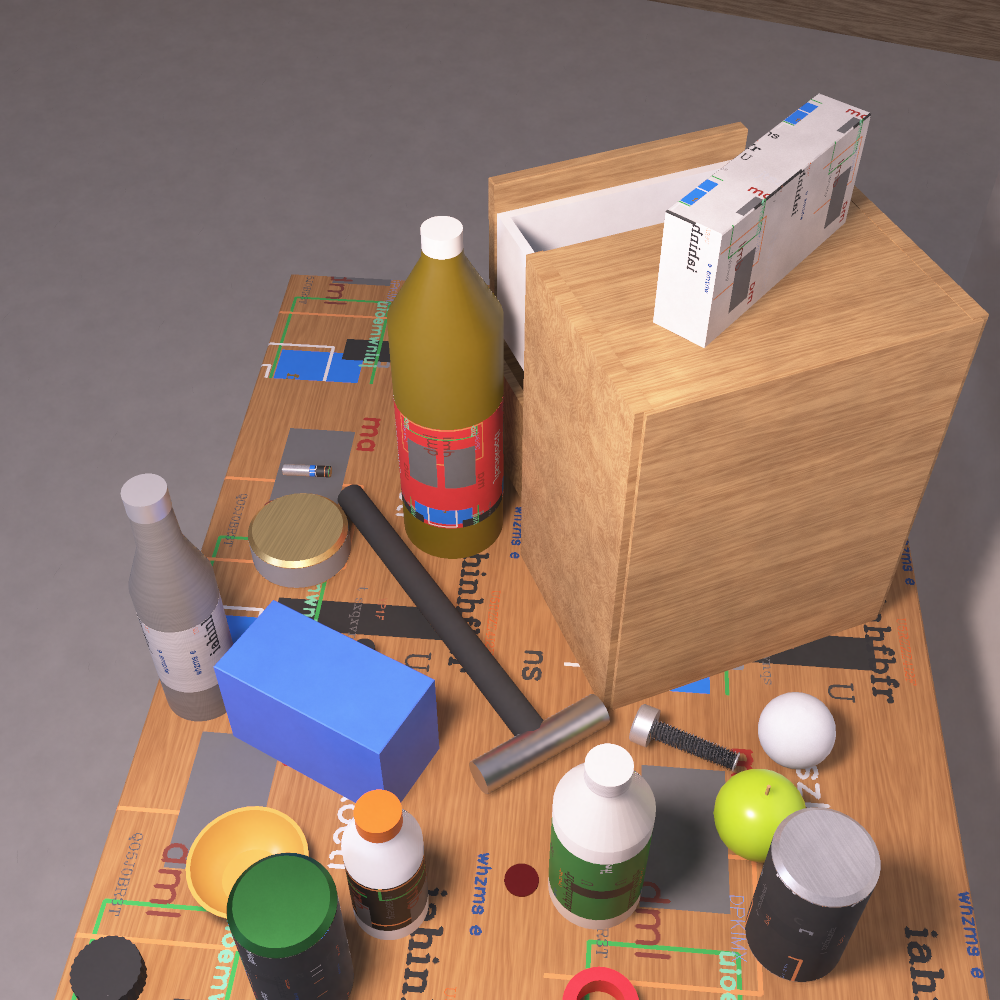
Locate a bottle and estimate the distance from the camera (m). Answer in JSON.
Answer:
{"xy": [600, 839], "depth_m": 0.776}

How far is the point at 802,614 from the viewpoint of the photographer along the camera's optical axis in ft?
3.242

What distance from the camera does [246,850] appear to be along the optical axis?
2.940 ft

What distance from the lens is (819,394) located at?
0.797m

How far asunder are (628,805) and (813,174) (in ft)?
1.350

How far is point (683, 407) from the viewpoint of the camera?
2.478ft

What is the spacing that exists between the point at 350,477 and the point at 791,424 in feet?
1.555

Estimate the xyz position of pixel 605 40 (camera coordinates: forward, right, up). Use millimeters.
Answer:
(3409, 287, 1249)

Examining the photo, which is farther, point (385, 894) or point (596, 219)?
point (596, 219)

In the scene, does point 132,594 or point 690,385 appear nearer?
point 690,385

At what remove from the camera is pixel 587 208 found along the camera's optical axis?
97.8 cm

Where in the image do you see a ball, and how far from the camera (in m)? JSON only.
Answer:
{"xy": [796, 730], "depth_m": 0.908}

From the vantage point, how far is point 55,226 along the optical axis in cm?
282.7

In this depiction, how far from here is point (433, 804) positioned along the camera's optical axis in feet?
3.036

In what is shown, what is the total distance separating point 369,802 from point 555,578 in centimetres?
28.6

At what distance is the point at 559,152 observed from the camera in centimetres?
303.2

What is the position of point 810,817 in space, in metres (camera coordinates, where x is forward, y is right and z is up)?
(0.783, 0.194, -0.198)

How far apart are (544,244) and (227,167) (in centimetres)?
219.6

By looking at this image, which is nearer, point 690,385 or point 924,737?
point 690,385
